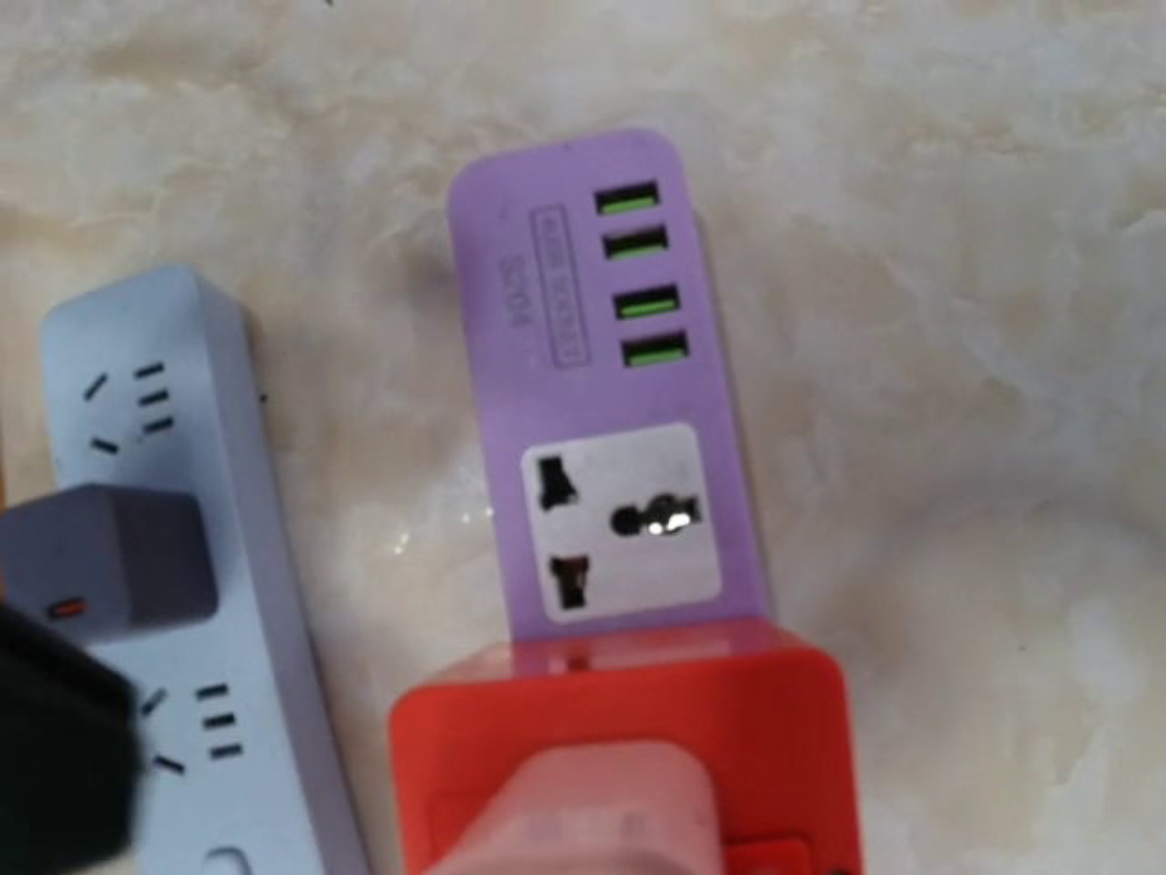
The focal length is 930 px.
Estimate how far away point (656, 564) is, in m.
0.173
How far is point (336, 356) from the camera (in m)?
0.216
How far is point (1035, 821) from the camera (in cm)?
18.8
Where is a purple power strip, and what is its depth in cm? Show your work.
Position in the image: (569, 228)
Edge pixels: (478, 407), (724, 368)
Size in the image = sqrt((724 - 478)^2 + (407 - 368)^2) = 249 px
Physical size ≈ 4.8 cm
Distance from the camera = focal length * physical size / size in the image = 930 * 4.8 / 249 = 17.9 cm
